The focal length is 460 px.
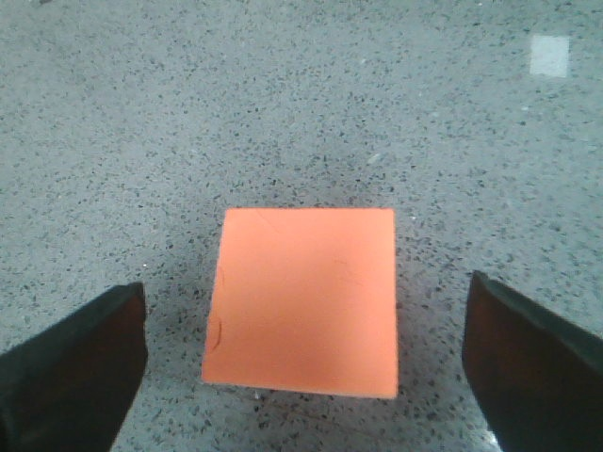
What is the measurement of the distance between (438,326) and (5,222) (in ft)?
0.763

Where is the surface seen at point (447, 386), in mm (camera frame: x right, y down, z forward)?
(59, 74, 189)

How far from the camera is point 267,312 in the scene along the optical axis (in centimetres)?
15.2

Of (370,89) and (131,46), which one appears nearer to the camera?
(370,89)

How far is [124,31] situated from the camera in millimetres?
300

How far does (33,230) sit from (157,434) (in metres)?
0.129

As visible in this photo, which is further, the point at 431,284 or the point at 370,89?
the point at 370,89

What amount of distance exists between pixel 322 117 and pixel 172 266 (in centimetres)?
11.0

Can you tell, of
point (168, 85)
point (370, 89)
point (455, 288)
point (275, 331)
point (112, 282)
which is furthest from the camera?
point (168, 85)

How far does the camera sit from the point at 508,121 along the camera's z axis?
23.1cm

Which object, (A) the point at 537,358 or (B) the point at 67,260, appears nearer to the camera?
(A) the point at 537,358

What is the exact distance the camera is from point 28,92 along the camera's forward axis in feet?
0.959

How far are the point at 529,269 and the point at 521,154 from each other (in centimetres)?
5.7

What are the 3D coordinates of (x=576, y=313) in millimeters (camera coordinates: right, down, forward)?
(113, 44, 192)

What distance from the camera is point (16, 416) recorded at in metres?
0.061

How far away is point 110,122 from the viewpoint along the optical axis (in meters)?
0.272

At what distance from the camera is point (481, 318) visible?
0.095 metres

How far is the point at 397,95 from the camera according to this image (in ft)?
0.813

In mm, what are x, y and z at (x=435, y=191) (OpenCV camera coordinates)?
(64, -7, 223)

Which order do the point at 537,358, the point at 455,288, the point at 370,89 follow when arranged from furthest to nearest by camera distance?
the point at 370,89 → the point at 455,288 → the point at 537,358

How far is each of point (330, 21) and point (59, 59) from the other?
0.175 meters

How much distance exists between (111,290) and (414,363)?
0.141m

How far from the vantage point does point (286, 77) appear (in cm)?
26.5
